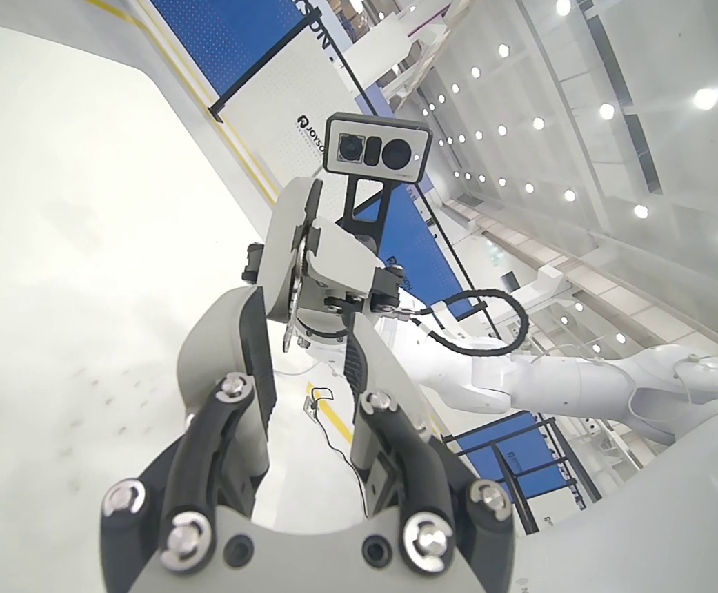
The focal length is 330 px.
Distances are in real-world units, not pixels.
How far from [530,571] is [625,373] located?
0.284m

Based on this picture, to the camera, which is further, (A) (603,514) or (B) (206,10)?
(B) (206,10)

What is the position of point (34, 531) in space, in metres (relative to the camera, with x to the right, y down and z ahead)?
(-0.185, 0.134, 0.145)

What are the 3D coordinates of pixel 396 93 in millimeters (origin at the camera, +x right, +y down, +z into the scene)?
(889, -4826, 8280)

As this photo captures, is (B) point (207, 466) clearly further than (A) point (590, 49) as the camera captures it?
No

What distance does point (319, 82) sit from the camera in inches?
99.45

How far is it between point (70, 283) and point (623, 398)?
0.643 metres

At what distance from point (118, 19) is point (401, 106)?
301.58 inches

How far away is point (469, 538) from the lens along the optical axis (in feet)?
0.211

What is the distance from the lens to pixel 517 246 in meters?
7.598

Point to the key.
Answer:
[294,299]

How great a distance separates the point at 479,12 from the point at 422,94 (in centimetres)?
209.9

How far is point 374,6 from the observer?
24.057 feet

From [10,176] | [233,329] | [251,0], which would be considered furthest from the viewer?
[251,0]

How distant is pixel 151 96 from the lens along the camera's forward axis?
510 millimetres

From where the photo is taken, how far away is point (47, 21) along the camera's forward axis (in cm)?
135.6

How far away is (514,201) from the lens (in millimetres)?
8510

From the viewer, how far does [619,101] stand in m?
5.726
